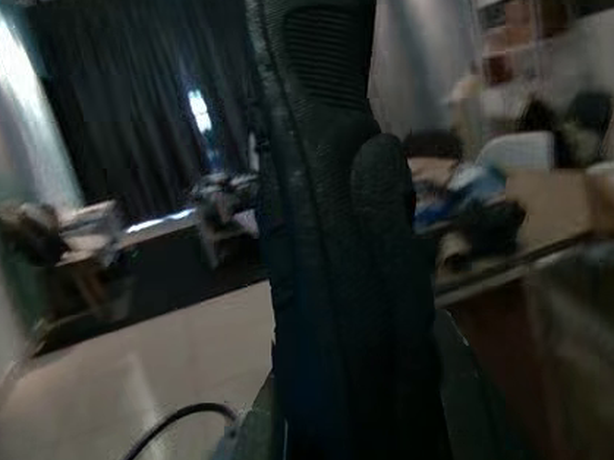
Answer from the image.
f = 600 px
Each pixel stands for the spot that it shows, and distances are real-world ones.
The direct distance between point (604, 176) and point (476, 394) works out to 92.4 cm.
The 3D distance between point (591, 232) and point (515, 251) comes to 12.1 cm.
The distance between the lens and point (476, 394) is 7.8 cm.
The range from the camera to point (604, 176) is 88.7 cm.
